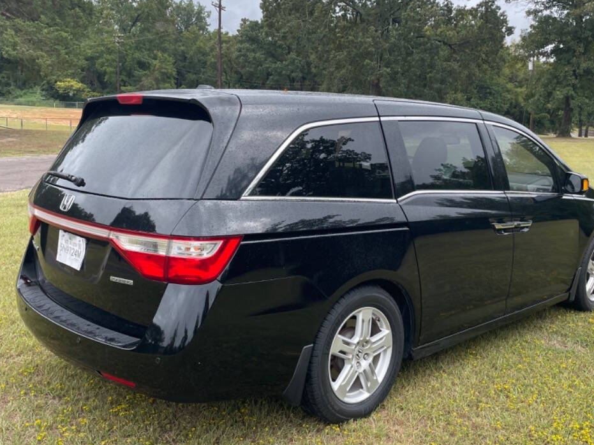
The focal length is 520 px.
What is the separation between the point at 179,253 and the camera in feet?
7.14

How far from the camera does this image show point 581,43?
41.6 meters

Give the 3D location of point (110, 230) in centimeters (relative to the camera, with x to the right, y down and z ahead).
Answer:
(-83, 3, 235)

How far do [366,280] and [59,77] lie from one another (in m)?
29.7

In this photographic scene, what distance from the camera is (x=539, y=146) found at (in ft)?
12.8

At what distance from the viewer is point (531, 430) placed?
2.65 metres

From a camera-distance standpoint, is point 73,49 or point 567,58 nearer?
point 73,49

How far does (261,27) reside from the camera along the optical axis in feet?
222

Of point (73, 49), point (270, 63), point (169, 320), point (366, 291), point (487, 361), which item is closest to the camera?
point (169, 320)

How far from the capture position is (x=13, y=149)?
2268 cm

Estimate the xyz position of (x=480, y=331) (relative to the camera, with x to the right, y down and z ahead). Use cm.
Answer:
(123, 72, 340)

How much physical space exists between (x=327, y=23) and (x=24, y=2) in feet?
68.3

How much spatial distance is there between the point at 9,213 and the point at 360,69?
112 feet

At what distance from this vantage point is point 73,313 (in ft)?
8.57

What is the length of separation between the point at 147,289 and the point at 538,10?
4958 centimetres

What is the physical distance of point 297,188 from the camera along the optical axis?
2479mm

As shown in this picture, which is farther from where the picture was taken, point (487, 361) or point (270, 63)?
point (270, 63)

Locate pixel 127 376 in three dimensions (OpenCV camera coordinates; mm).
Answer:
(-742, 678, 2327)

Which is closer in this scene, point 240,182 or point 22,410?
point 240,182

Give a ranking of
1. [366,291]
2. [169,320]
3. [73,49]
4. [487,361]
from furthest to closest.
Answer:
[73,49]
[487,361]
[366,291]
[169,320]

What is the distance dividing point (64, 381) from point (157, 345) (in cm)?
131

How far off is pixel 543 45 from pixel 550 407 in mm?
47738

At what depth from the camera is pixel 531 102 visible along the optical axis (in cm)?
4954
